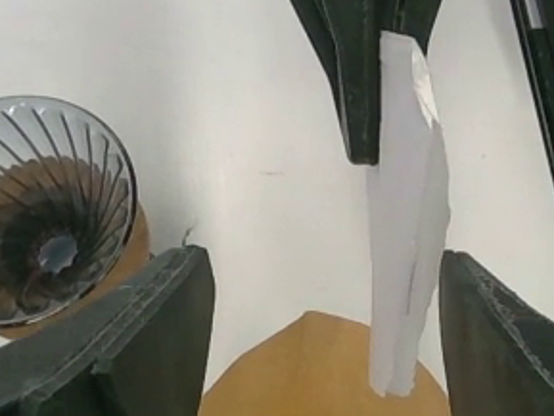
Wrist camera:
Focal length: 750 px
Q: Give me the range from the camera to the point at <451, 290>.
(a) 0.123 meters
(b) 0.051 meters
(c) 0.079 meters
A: a
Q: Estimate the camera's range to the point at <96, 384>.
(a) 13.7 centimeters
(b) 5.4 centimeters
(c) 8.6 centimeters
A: c
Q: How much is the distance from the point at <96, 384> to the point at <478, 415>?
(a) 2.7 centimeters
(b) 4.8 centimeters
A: b
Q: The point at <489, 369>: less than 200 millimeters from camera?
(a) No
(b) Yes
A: b
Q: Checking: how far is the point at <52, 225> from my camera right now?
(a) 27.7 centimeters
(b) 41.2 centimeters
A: b
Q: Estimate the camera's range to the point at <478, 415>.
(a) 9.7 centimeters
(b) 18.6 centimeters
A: a
